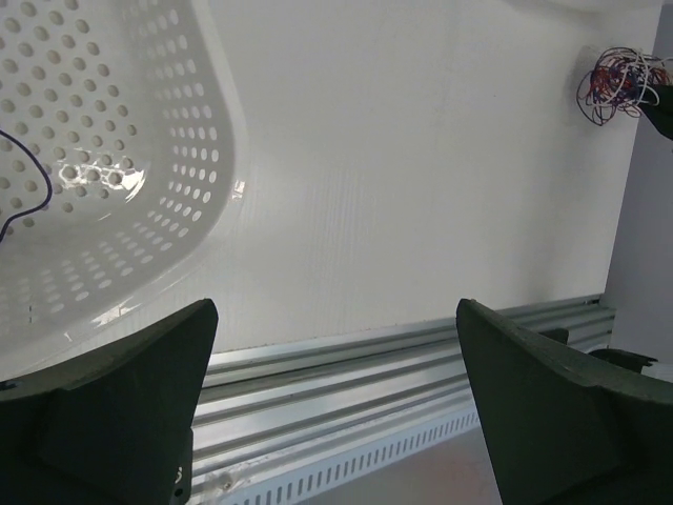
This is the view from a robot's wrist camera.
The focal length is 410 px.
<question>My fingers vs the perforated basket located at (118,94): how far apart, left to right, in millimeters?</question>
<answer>132 mm to the left.</answer>
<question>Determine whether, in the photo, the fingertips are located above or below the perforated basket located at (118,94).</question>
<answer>The fingertips appear below the perforated basket located at (118,94) in the photo.</answer>
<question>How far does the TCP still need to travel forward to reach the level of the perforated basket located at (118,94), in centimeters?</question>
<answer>The perforated basket located at (118,94): 15.3 cm.</answer>
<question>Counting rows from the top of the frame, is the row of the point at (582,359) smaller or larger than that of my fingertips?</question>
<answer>The row number is larger for the point at (582,359).</answer>
